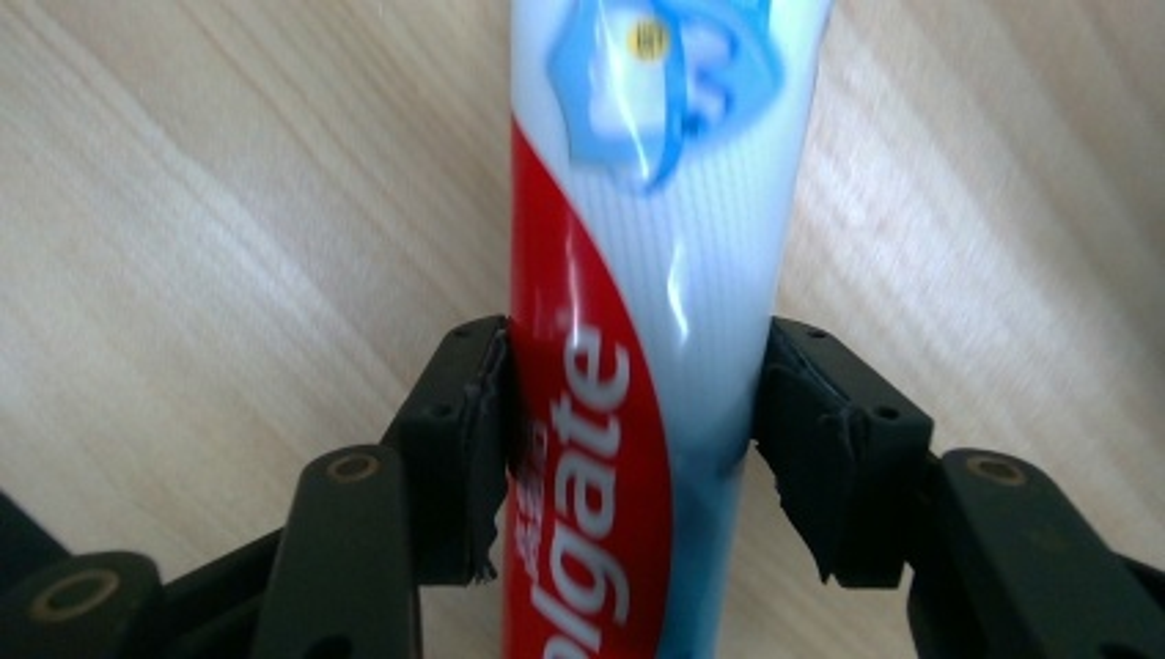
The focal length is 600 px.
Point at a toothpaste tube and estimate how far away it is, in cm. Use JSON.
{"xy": [666, 83], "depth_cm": 6.7}
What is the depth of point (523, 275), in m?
0.077
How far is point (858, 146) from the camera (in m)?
0.104
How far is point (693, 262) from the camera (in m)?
0.071
